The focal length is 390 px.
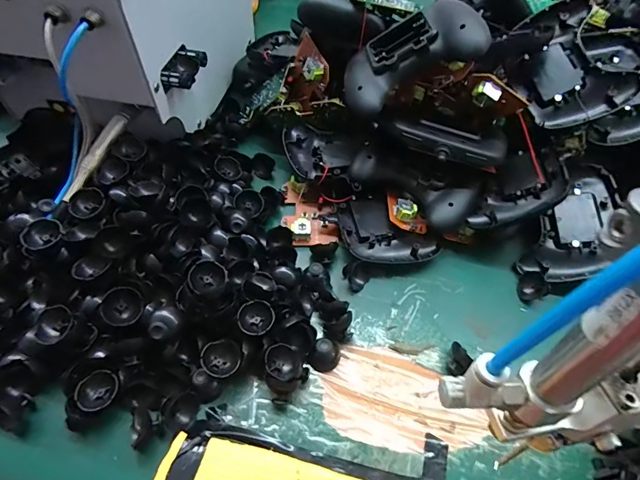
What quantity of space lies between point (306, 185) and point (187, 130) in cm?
14.0

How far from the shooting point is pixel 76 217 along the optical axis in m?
0.319

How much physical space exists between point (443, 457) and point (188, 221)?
0.265 m

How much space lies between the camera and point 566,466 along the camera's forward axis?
272 millimetres

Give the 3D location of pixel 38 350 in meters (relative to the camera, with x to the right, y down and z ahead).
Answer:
(-0.205, 0.081, 0.283)

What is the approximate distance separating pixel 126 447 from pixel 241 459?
0.275ft

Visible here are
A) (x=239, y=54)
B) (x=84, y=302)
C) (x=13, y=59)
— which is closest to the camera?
(x=84, y=302)

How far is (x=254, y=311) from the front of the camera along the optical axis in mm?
305

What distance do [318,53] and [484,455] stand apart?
38.2 cm

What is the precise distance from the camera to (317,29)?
1.237 feet

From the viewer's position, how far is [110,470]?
26.5 centimetres

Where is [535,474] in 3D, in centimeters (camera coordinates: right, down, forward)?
(15.0, 16.3, 26.9)

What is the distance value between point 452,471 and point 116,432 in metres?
0.237

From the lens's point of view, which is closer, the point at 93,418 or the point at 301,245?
the point at 93,418

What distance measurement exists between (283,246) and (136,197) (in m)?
0.132

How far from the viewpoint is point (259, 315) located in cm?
30.7

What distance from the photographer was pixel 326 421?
0.936 feet

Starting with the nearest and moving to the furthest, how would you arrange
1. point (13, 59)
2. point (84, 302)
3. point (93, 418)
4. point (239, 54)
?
point (93, 418)
point (84, 302)
point (13, 59)
point (239, 54)

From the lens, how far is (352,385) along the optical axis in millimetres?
303

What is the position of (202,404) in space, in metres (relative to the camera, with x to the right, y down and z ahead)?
(-0.086, 0.121, 0.284)

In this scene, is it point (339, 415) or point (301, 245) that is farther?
point (301, 245)

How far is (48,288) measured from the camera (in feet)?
0.987

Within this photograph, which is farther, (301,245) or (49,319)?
(301,245)
